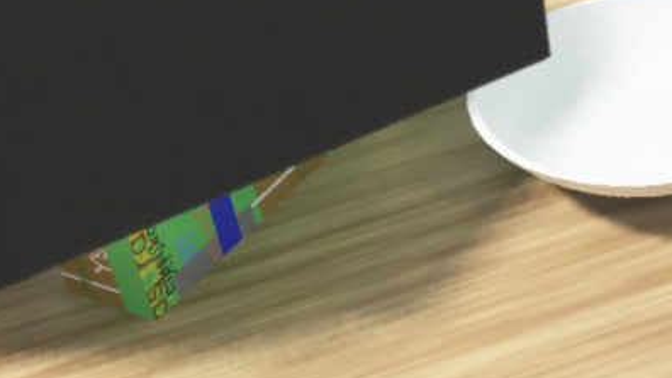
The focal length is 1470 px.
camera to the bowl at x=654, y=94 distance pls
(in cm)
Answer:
Somewhere near 50.7 cm.
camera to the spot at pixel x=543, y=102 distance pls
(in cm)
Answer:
Somewhere near 51.1 cm.
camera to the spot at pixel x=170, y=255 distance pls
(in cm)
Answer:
Somewhere near 46.3 cm.
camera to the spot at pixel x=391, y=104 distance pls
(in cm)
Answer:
Somewhere near 25.4 cm.
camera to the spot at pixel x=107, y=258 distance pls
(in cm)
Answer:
Somewhere near 45.9 cm.
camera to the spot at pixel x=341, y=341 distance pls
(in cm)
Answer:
Somewhere near 44.1 cm.
